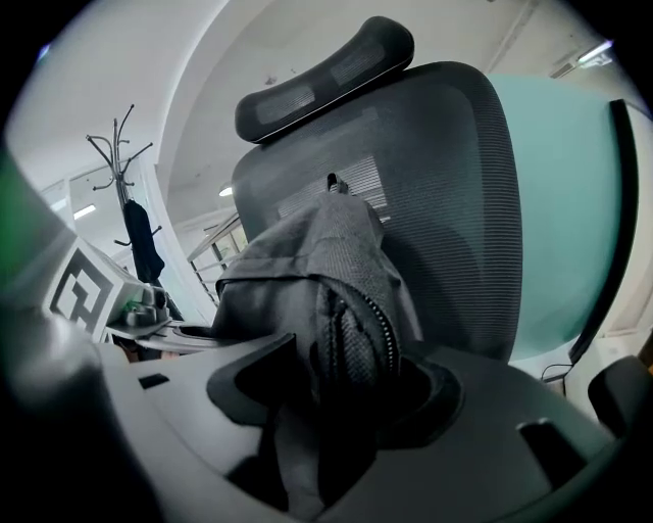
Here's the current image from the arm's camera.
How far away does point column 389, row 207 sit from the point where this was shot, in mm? 192 mm.
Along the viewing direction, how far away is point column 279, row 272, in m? 0.125 m.
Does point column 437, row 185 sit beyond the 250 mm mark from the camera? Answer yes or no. No.
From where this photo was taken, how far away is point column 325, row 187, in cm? 22.8 cm.
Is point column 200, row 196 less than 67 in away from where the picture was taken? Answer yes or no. No.
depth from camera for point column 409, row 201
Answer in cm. 18.0 cm.
